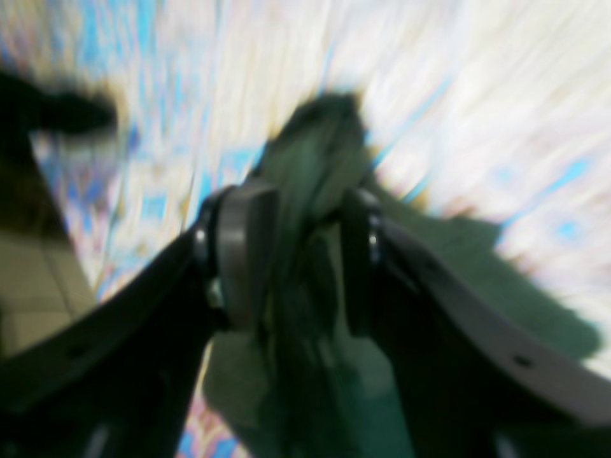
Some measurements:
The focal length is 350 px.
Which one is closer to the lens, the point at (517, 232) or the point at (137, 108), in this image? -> The point at (517, 232) is the nearer one.
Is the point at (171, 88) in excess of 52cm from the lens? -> No
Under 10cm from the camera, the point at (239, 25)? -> No
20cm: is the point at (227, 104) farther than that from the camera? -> Yes
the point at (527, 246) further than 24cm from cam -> No
